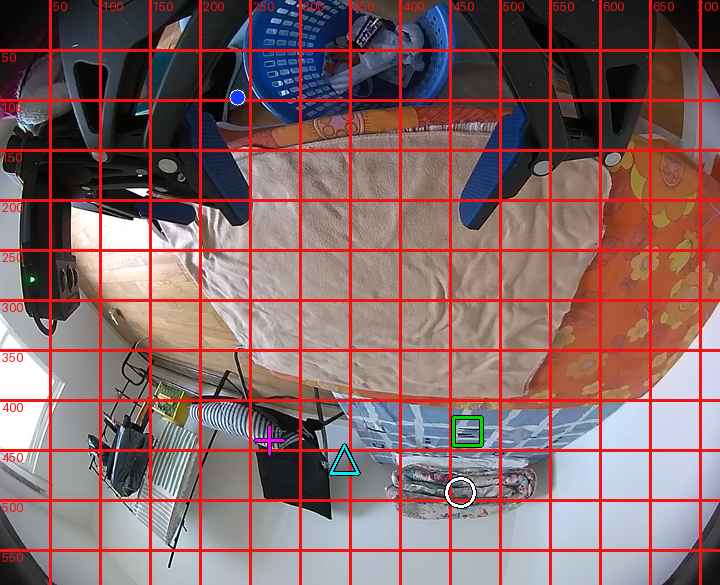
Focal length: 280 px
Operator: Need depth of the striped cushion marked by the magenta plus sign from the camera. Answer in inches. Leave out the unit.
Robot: 38.4
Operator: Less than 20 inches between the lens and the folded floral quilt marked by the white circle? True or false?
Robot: false
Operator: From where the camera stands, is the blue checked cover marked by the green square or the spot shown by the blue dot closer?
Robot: spot shown by the blue dot
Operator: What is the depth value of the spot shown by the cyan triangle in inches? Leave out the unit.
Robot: 66.4
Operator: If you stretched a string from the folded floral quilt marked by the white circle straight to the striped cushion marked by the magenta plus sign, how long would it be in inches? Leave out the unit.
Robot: 35.7
